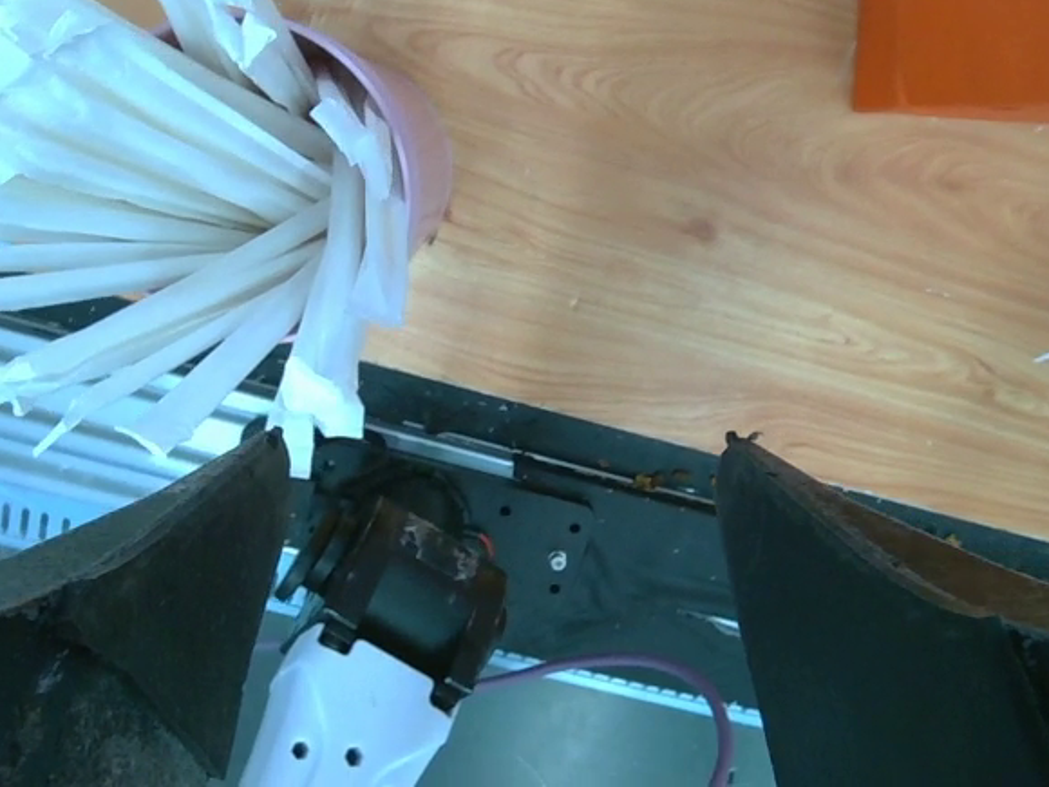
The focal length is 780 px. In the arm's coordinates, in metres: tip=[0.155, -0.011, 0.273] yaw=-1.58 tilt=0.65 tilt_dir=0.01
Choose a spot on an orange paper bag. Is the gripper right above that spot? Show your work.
Orange paper bag: pixel (1035, 18)
Spot straight below the gripper: (511, 272)
Gap right in the picture ≈ 0.165 m
Gap up in the picture ≈ 0.102 m
Picture right, in the arm's axes = (cos(yaw), sin(yaw)) = (cos(-1.58), sin(-1.58)) = (-0.009, -1.000)
Picture up, in the arm's axes = (-sin(yaw), cos(yaw)) = (1.000, -0.009)
Move = gap right * picture right + gap up * picture up = 0.165 * (-0.009, -1.000) + 0.102 * (1.000, -0.009) = (0.101, -0.166) m
New position = tip + move = (0.155, -0.011) + (0.101, -0.166) = (0.256, -0.177) m
Distance to move = sqrt(0.101^2 + (-0.166)^2) = 0.194 m
Lined up (within 0.02 m)? 0.194 >= 0.02, so no
